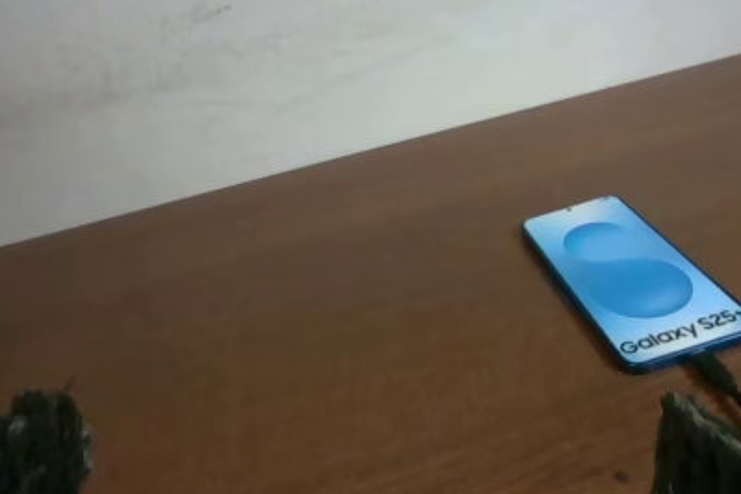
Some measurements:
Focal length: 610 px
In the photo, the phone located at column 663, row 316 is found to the right of the gripper.
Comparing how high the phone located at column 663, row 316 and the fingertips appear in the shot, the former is higher.
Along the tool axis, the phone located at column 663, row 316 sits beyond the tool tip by 20 cm.
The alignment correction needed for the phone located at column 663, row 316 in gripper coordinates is 16 cm right and 12 cm down.
